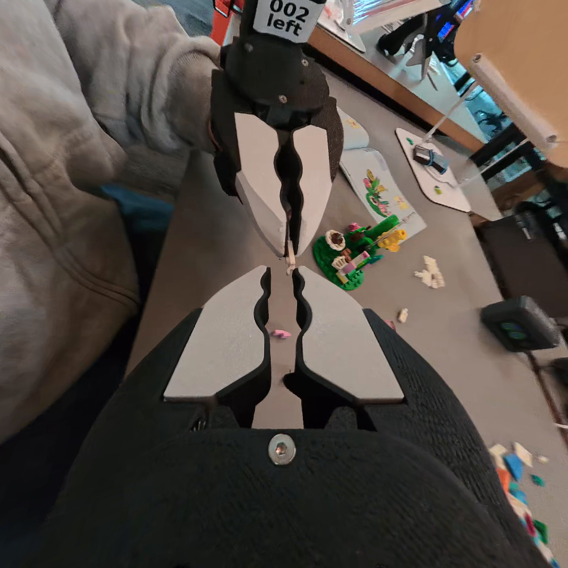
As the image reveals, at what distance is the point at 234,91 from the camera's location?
152 mm

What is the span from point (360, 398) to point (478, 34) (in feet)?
2.22

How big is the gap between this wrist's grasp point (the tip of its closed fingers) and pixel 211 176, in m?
0.20

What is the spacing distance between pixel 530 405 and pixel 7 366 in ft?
1.92

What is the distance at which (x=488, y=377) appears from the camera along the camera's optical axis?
339 mm

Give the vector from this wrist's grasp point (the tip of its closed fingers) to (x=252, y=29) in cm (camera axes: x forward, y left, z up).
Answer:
(1.3, 2.0, 16.0)

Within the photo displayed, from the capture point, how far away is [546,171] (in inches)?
57.99

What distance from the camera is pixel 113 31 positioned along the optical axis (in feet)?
0.61

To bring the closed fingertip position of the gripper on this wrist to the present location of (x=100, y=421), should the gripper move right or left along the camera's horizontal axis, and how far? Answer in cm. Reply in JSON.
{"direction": "left", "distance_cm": 4.5}

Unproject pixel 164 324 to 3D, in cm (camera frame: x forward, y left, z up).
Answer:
(19.3, 9.7, -3.3)

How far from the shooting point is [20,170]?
117 mm

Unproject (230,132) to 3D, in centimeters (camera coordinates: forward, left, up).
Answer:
(14.3, 3.2, 9.1)

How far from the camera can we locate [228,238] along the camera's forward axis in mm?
252

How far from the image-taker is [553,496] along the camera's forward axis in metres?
0.30

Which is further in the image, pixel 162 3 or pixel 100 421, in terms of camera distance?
pixel 162 3

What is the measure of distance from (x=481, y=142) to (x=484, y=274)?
500 mm

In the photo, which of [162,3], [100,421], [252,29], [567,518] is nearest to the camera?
[100,421]

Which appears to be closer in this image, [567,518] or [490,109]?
[567,518]

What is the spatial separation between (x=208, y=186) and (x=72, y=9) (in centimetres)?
15.0

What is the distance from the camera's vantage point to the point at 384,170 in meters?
0.45

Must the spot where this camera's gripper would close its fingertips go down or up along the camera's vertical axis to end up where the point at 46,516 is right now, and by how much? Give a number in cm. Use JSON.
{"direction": "down", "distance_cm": 20.8}

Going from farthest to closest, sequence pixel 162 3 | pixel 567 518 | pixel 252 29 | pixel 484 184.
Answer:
pixel 162 3, pixel 484 184, pixel 567 518, pixel 252 29

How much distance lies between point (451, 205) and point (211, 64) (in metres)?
0.54

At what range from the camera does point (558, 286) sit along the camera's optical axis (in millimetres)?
479

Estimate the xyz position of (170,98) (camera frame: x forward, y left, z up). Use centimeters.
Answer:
(20.5, 9.7, 15.9)

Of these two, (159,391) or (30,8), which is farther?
(30,8)

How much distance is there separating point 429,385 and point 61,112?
21.4 cm
